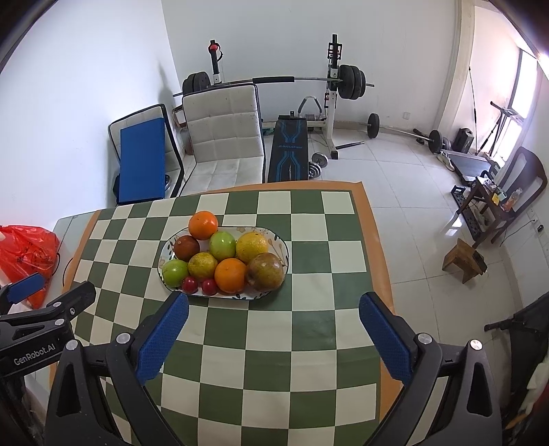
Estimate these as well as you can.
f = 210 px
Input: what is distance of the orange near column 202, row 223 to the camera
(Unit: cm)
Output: 40.7 cm
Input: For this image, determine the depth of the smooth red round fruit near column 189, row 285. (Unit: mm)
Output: 364 mm
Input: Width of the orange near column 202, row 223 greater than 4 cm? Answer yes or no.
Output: yes
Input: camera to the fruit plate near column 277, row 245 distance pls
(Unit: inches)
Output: 16.9 in
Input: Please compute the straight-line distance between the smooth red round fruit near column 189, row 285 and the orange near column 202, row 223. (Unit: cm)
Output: 12.5 cm
